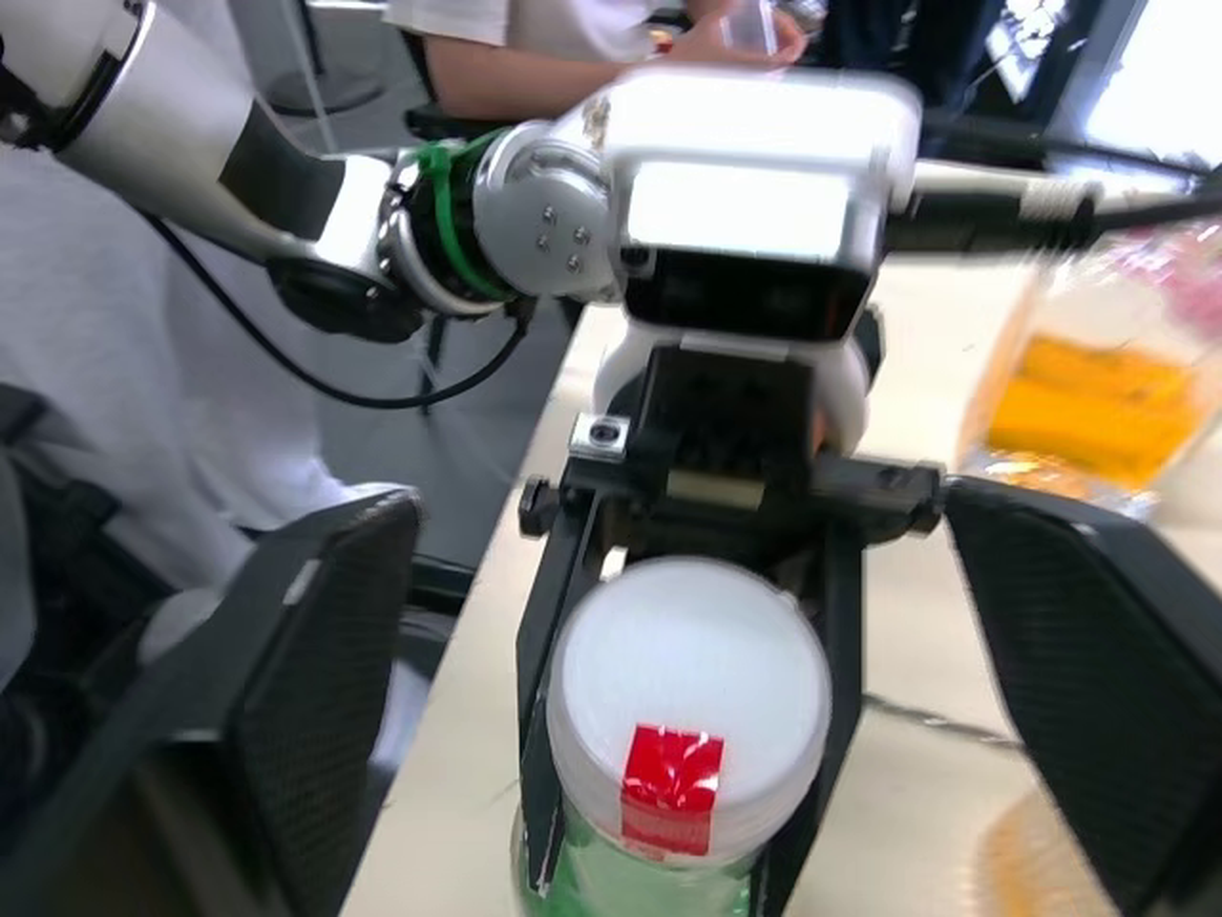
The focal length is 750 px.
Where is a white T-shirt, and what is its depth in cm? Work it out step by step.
Location: (575, 29)
Edge pixels: (413, 31), (648, 31)
Apparent span = 648 - 413 = 235 px
Physical span: about 28.2 cm
Distance from the camera = focal length * physical span / apparent span = 750 * 28.2 / 235 = 90.0 cm
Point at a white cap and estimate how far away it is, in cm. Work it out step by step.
Location: (690, 644)
Edge pixels: (548, 710), (829, 710)
Apparent span = 829 - 548 = 281 px
Physical span: about 3.7 cm
Distance from the camera = focal length * physical span / apparent span = 750 * 3.7 / 281 = 9.9 cm
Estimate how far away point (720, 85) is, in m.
0.11
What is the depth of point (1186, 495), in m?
0.37
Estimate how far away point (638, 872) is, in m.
0.11
